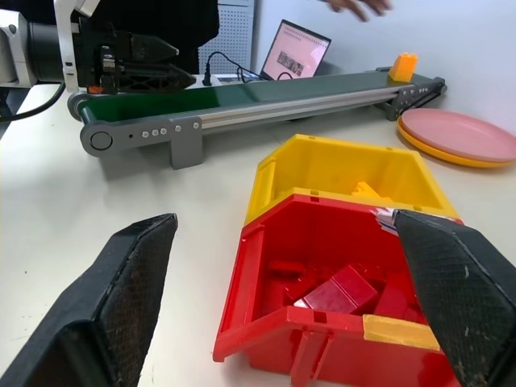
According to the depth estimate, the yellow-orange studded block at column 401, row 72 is 641 mm from the camera.
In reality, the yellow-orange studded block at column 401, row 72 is 41 mm wide.
